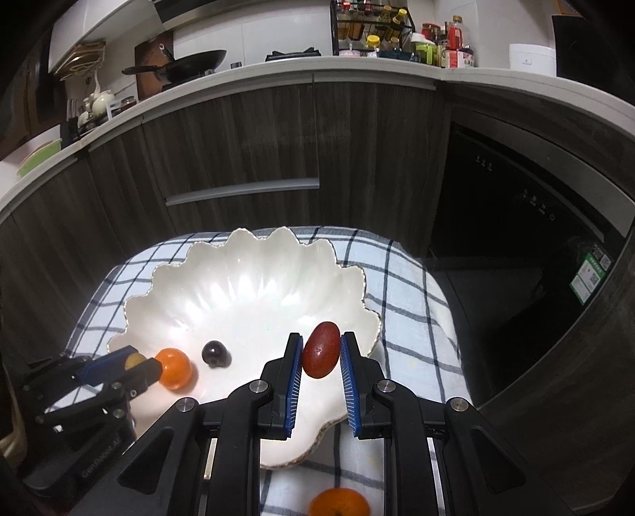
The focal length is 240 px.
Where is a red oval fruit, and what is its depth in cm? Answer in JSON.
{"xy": [320, 355], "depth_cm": 10.7}
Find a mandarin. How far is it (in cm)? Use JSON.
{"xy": [174, 366], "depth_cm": 19.8}
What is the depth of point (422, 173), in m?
0.701
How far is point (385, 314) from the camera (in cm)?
27.7
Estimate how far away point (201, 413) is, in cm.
6.0
